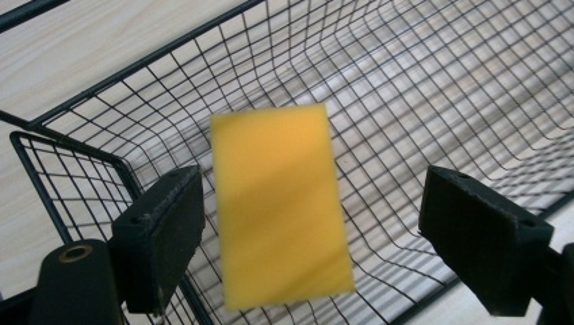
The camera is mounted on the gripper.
the sponge located at [278, 203] length: 4.1 inches
the sponge located at [278, 203] est. width: 2.6 inches
